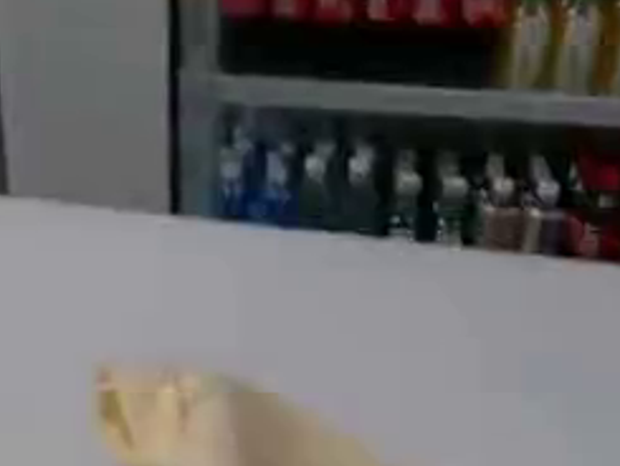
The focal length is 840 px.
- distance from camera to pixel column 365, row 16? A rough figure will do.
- The camera is 1.3 metres from pixel column 365, row 16.
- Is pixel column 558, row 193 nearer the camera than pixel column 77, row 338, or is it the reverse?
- It looks like pixel column 77, row 338 is nearer.
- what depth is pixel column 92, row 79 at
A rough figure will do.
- It's about 2.0 metres away.
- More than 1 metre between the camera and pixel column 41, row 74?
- yes
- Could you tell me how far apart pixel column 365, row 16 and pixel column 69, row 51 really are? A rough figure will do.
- About 0.9 metres apart.
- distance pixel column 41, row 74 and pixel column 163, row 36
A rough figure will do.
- About 0.3 metres, straight-line.
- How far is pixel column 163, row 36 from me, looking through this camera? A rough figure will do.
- Looks like 2.0 metres.
